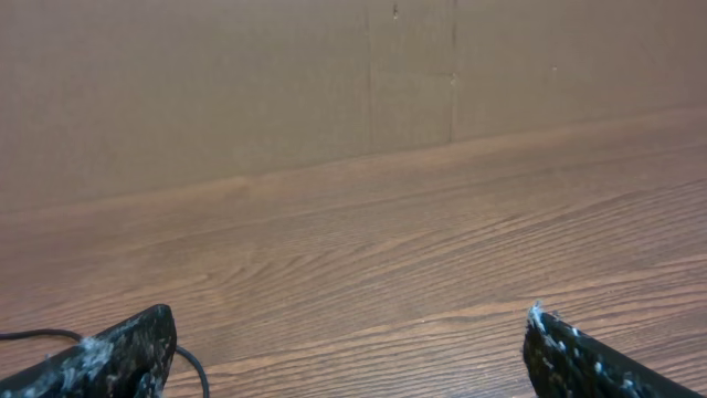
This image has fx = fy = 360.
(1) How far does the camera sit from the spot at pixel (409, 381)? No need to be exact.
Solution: 10 inches.
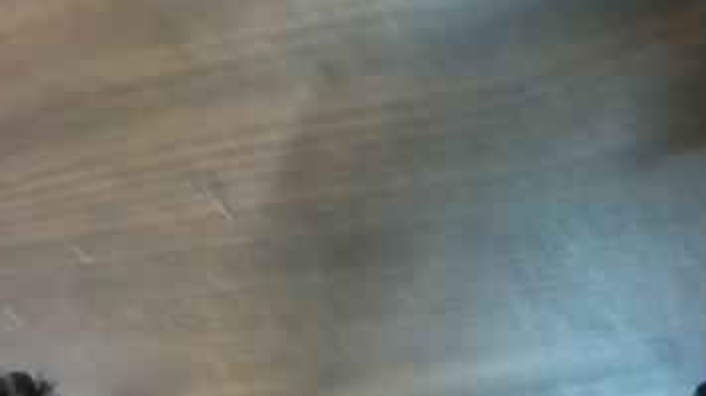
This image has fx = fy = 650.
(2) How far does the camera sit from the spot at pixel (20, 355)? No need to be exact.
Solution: 9 inches.
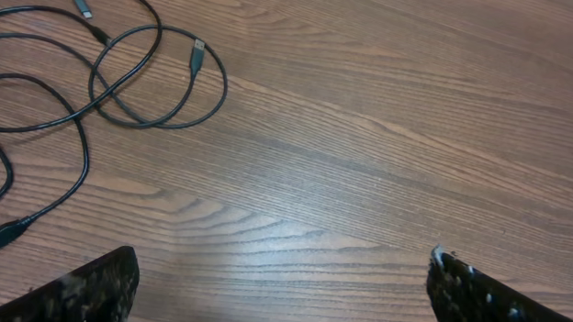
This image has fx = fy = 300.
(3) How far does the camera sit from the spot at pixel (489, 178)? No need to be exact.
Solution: 16 inches.
